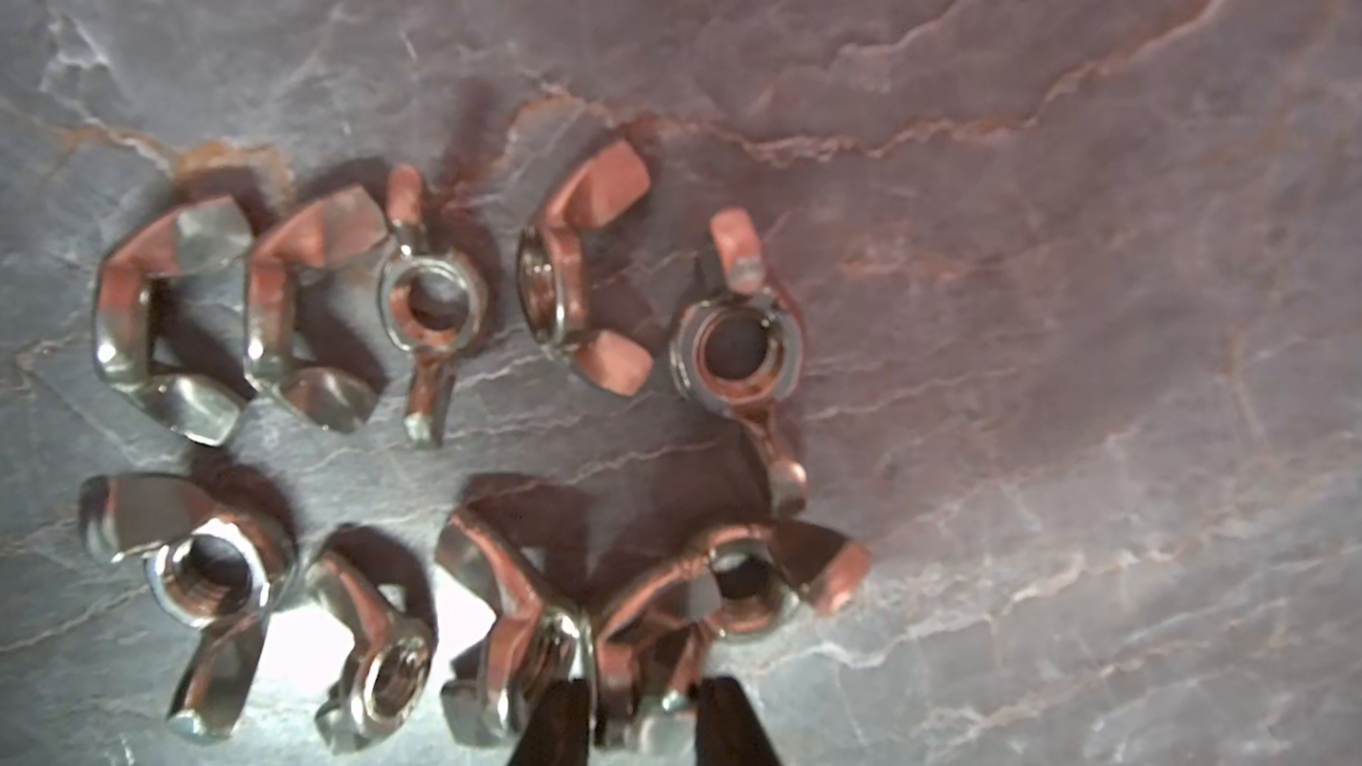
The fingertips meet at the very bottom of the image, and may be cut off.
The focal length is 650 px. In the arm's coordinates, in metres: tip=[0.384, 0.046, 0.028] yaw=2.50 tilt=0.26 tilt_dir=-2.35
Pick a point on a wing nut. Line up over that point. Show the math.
Wing nut: pixel (720, 584)
Going straight down, the gripper lands at: (635, 677)
Error right in the image ≈ 0.014 m
Error up in the image ≈ 0.012 m
Image right, in the arm's axes = (cos(yaw), sin(yaw)) = (cos(2.50), sin(2.50)) = (-0.801, 0.598)
Image up, in the arm's axes = (-sin(yaw), cos(yaw)) = (-0.598, -0.801)
Move = error right × image right + error up × image up = 0.014 × (-0.801, 0.598) + 0.012 × (-0.598, -0.801) = (-0.018, -0.001) m
Goal = tip + move = (0.384, 0.046) + (-0.018, -0.001) = (0.366, 0.045) m
Distance to move = √((-0.018)² + (-0.001)²) = 0.018 m
Lined up already (within 0.02 m)? 0.018 < 0.02, so yes
